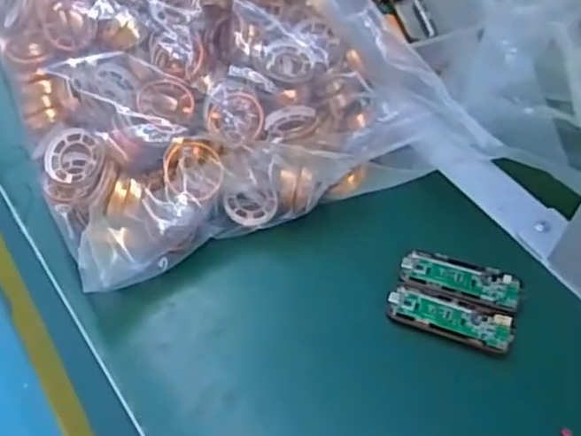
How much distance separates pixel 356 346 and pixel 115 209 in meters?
0.191

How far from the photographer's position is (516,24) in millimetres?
517

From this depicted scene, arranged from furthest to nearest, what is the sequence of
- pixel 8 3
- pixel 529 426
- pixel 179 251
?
pixel 8 3 → pixel 179 251 → pixel 529 426

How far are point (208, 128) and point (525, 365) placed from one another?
271mm

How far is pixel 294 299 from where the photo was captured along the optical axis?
46.6 cm

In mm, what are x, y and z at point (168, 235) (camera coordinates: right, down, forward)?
(-85, 12, 447)

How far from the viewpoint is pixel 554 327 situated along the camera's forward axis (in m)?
0.443

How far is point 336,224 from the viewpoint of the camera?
0.498m

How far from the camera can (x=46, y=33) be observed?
482 mm

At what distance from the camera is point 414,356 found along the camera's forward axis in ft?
1.430

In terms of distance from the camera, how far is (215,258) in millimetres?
478

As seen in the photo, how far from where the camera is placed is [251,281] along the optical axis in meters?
0.474

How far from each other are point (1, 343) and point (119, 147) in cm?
86.5

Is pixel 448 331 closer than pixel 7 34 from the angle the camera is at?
Yes

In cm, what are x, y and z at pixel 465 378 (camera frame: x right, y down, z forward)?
(11.5, 10.6, 43.0)

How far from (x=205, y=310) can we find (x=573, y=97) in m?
0.321

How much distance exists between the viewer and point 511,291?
0.453 meters

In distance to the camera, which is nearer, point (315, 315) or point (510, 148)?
point (315, 315)

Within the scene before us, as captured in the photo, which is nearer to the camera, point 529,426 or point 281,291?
point 529,426

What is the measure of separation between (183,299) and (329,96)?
0.637 feet

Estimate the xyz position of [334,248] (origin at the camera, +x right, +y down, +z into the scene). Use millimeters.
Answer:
(32, 23, 480)

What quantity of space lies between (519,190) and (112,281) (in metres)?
0.318

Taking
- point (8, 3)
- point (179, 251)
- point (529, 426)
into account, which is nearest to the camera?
point (529, 426)
